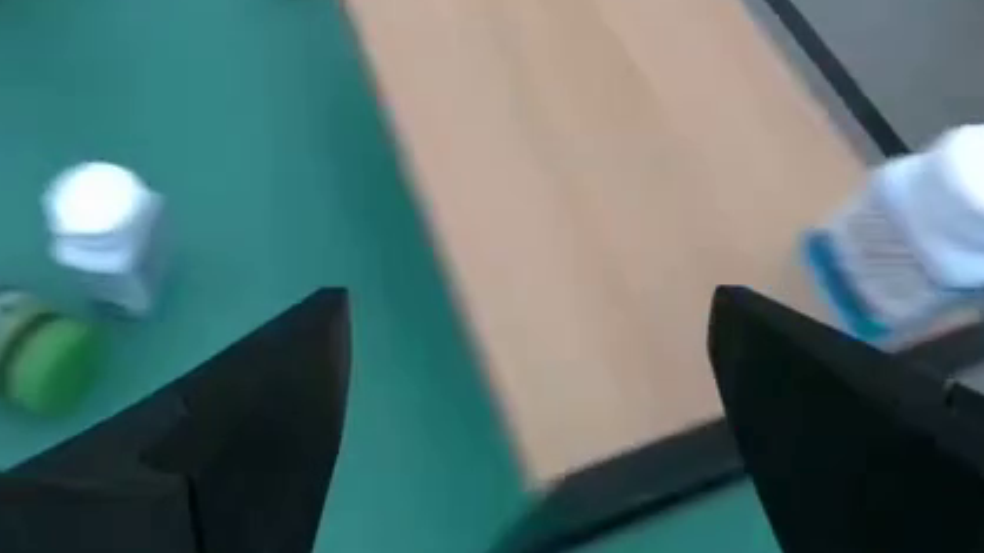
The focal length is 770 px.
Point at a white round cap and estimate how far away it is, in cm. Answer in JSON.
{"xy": [100, 194], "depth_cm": 34.7}
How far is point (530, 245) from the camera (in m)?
0.293
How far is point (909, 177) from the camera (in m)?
0.258
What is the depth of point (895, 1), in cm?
200.9
